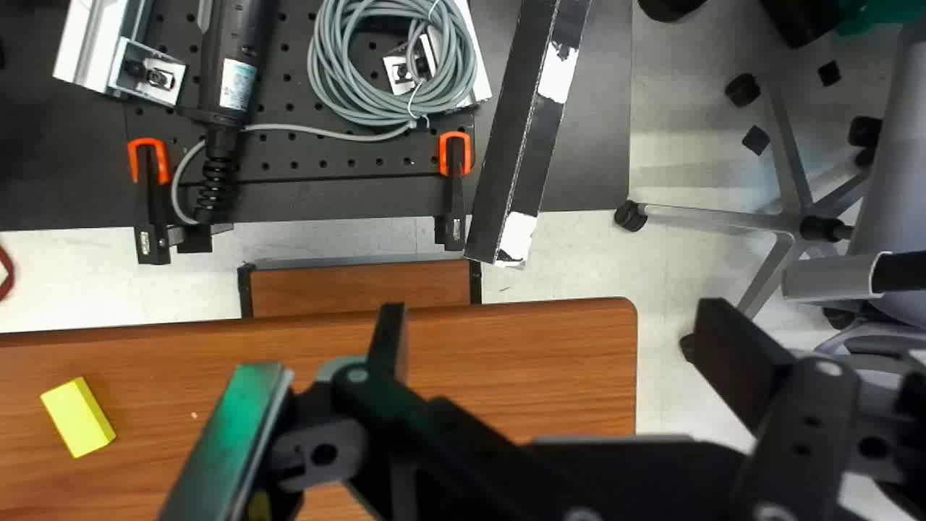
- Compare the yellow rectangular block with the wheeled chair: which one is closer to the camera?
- The yellow rectangular block
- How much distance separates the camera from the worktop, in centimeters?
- Approximately 49.7 cm
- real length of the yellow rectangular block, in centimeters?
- Approximately 6.1 cm
